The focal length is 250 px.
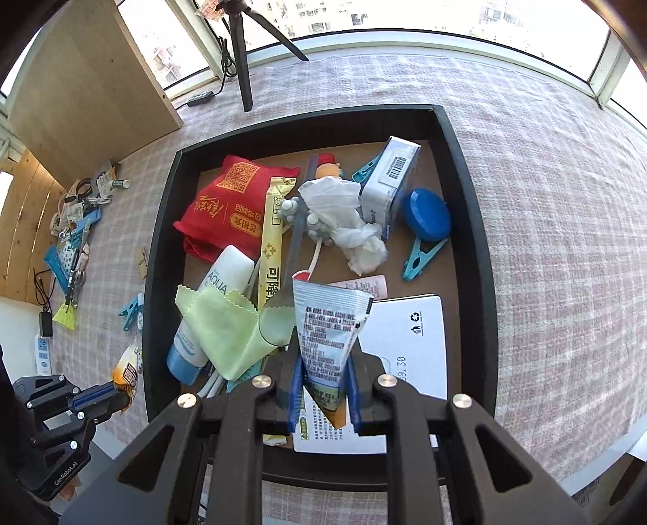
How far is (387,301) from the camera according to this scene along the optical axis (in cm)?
17.6

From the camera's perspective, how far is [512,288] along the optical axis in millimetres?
188

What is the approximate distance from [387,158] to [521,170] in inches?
7.73

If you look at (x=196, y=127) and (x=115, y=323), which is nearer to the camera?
(x=115, y=323)

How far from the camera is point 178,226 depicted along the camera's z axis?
8.82 inches

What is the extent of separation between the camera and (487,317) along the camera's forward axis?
14.7cm

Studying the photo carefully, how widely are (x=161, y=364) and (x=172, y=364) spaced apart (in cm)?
2.8

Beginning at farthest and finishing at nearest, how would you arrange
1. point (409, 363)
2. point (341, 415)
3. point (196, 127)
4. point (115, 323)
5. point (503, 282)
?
1. point (196, 127)
2. point (115, 323)
3. point (503, 282)
4. point (409, 363)
5. point (341, 415)

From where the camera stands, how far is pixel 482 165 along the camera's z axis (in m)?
0.221

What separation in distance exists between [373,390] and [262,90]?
1.395ft

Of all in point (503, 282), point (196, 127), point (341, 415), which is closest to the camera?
point (341, 415)

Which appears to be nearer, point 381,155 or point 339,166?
point 381,155

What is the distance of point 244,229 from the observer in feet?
0.715

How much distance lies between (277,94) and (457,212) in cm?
31.0

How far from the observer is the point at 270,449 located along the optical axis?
19.1 cm

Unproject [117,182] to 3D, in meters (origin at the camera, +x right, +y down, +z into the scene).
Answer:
(-0.392, -0.165, 0.330)

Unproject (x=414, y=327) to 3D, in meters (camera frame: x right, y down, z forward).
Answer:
(0.064, 0.042, 0.166)

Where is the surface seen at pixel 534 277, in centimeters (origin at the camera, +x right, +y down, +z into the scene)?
(21.2, 0.8, 18.5)

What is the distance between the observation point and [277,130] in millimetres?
235

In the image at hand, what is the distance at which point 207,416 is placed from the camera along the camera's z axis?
0.067 meters

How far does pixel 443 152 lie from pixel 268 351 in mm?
236

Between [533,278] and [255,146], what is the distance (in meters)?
0.335

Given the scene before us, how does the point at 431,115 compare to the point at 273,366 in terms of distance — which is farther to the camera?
the point at 431,115
